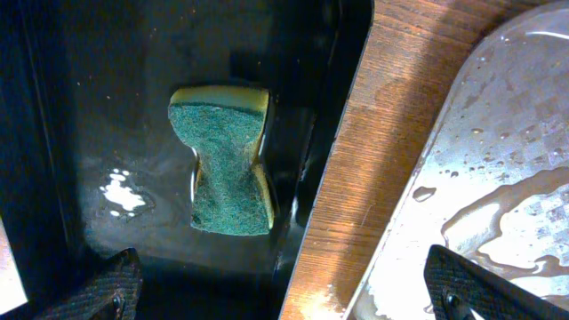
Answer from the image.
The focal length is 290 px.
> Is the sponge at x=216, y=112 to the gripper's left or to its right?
left
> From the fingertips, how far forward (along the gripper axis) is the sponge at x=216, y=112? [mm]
approximately 78mm
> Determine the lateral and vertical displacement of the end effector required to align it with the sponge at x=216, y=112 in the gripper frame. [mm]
36mm left and 28mm up
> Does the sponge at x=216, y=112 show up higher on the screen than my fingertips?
yes
